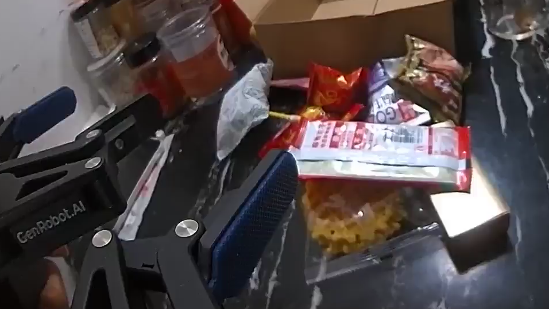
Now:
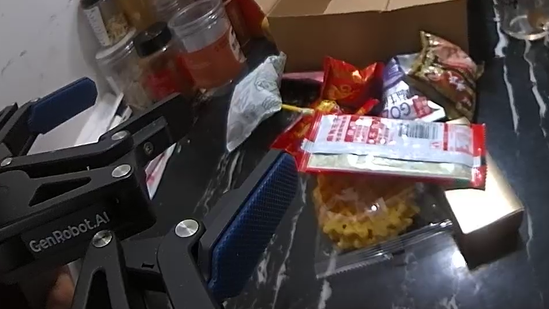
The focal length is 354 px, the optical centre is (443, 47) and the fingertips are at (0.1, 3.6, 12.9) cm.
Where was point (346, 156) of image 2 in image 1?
[331, 162]
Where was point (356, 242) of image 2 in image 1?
[345, 247]
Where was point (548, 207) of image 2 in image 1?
[537, 208]
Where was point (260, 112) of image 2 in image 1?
[248, 120]
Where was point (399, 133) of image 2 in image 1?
[383, 138]
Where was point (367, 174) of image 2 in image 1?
[353, 179]
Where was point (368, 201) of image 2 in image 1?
[354, 206]
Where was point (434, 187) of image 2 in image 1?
[420, 191]
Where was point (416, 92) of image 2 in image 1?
[401, 96]
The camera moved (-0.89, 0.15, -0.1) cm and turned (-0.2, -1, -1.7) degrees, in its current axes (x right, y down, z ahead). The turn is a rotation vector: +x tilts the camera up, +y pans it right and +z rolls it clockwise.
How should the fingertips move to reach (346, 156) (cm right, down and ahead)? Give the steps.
In image 1: (331, 162)
Lens distortion: too large to triangulate
Depth: about 23.7 cm
Right of the camera: about -6.9 cm
Down from the camera: about 7.8 cm
Offset = (right, down, depth) - fingertips = (-6.9, 7.8, 23.7) - (0.1, 3.6, 12.9) = (-7.0, 4.2, 10.8) cm
Would closing now pinch that exact spot? no
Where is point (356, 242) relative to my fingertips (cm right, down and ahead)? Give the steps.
In image 1: (345, 247)
Lens distortion: too large to triangulate
Depth: about 22.5 cm
Right of the camera: about -6.3 cm
Down from the camera: about 14.3 cm
Offset = (right, down, depth) - fingertips = (-6.3, 14.3, 22.5) - (0.1, 3.6, 12.9) = (-6.4, 10.7, 9.6) cm
Would closing now pinch that exact spot? no
